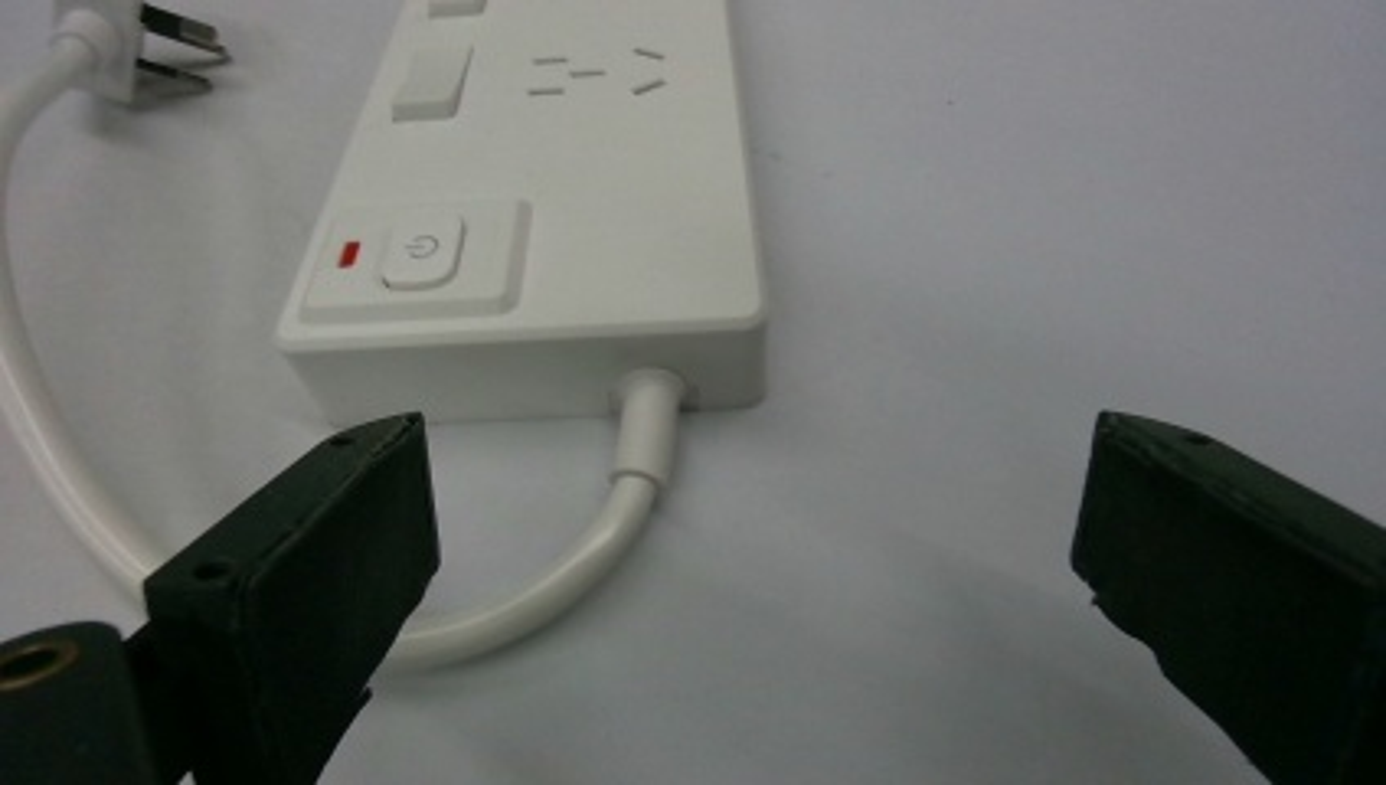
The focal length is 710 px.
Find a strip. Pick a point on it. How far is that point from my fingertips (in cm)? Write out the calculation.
Where the fingertips would meet: pixel (747, 446), depth ≈ 11.2 cm
Strip: pixel (540, 210), depth ≈ 13.7 cm
Ahead = object depth − fingertip depth = 13.7 − 11.2 = 2.5 cm
Right of the fingertips ≈ -3.8 cm
Down from the fingertips ≈ -4.4 cm
Total distance = √(ahead² + right² + down²) = √(2.5² + (-3.8)² + (-4.4)²) = 6.3 cm
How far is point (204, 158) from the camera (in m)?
0.190
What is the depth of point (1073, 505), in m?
0.124
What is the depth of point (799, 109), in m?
0.193
